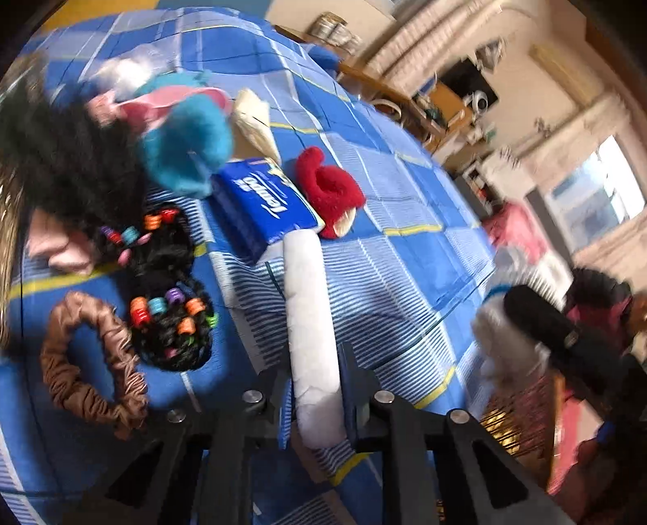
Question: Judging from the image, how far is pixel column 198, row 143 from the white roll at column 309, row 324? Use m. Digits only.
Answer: 0.090

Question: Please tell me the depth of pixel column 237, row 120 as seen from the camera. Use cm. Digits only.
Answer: 19.1

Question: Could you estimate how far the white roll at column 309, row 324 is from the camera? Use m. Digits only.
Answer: 0.099

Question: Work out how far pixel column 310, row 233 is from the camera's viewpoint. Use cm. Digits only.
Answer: 12.5

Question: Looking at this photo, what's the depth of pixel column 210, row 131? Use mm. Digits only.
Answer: 87

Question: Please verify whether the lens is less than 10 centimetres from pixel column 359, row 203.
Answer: nope

